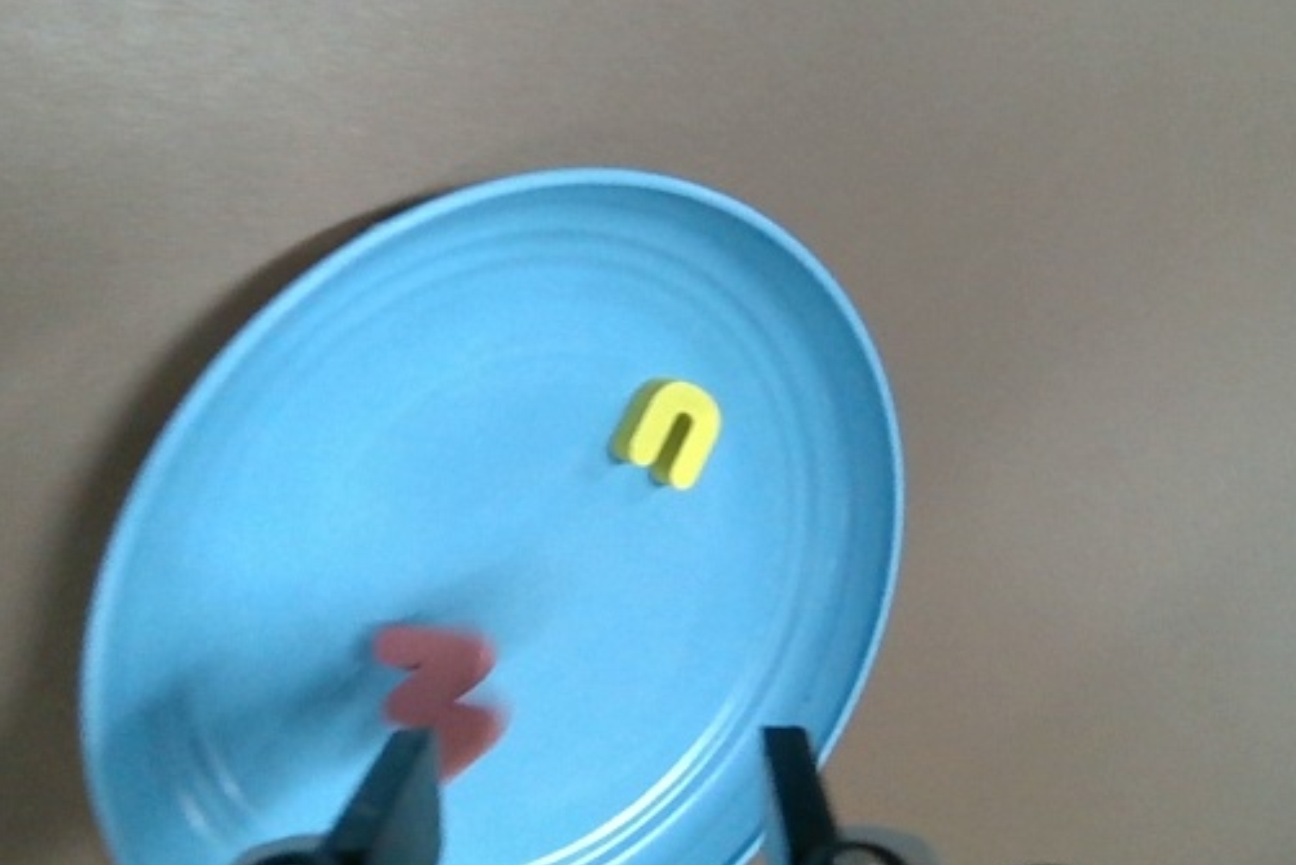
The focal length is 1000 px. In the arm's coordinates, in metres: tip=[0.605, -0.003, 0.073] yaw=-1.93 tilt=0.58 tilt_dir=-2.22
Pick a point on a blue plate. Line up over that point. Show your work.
Blue plate: at (277, 561)
Spot straight below the gripper: (439, 601)
Offset right in the picture ≈ -0.034 m
Offset up in the picture ≈ 0.019 m
Picture right, in the arm's axes = (cos(yaw), sin(yaw)) = (cos(-1.93), sin(-1.93)) = (-0.352, -0.936)
Picture up, in the arm's axes = (-sin(yaw), cos(yaw)) = (0.936, -0.352)
Move = offset right · picture right + offset up · picture up = -0.034 · (-0.352, -0.936) + 0.019 · (0.936, -0.352) = (0.030, 0.025) m
Target = tip + move = (0.605, -0.003) + (0.030, 0.025) = (0.635, 0.022) m
Length of the move = √(0.030² + 0.025²) = 0.039 m
Lined up before moving (within 0.02 m)? 0.039 ≥ 0.02, so no
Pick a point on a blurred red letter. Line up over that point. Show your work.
Blurred red letter: at (435, 688)
Spot straight below the gripper: (439, 601)
Offset right in the picture ≈ -0.006 m
Offset up in the picture ≈ -0.015 m
Picture right, in the arm's axes = (cos(yaw), sin(yaw)) = (cos(-1.93), sin(-1.93)) = (-0.352, -0.936)
Picture up, in the arm's axes = (-sin(yaw), cos(yaw)) = (0.936, -0.352)
Move = offset right · picture right + offset up · picture up = -0.006 · (-0.352, -0.936) + (-0.015) · (0.936, -0.352) = (-0.012, 0.011) m
Target = tip + move = (0.605, -0.003) + (-0.012, 0.011) = (0.593, 0.008) m
Length of the move = √((-0.012)² + 0.011²) = 0.016 m
Lined up before moving (within 0.02 m)? 0.016 < 0.02, so yes
